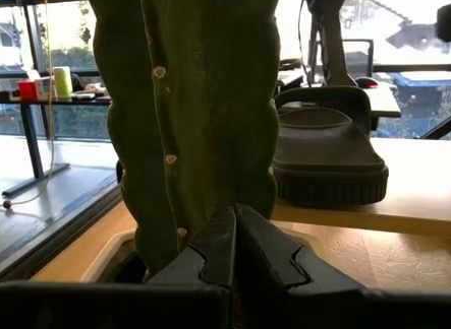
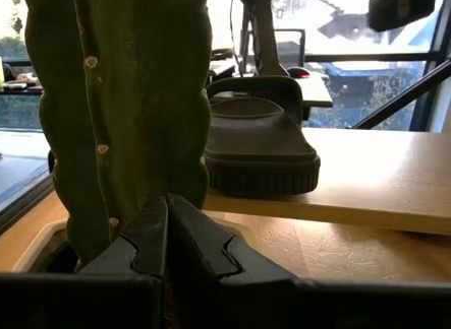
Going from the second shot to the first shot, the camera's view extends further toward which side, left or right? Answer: left
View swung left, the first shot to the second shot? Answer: no
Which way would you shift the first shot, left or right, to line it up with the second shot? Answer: left
